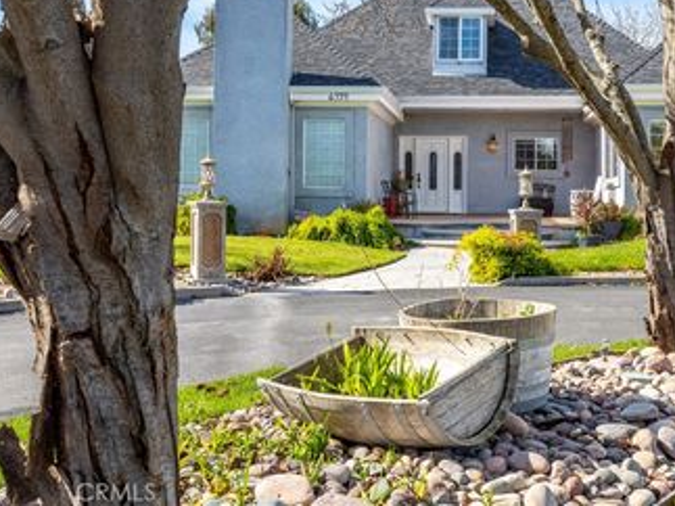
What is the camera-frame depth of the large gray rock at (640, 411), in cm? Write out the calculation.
Edges: (619, 412), (660, 412)
Actual size parallel to the image plane ≈ 25.1 cm
Size in pixels = 660 − 619 = 41 px
Focal length ≈ 840 px
Distance from the camera = focal length × actual size ÷ size in pixels = 840 × 25.1 ÷ 41 = 514.2 cm
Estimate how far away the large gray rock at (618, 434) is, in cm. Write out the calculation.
Edges: (595, 429), (637, 429)
Actual size parallel to the image plane ≈ 24.7 cm
Size in pixels = 637 − 595 = 42 px
Distance from the camera = focal length × actual size ÷ size in pixels = 840 × 24.7 ÷ 42 = 494.0 cm
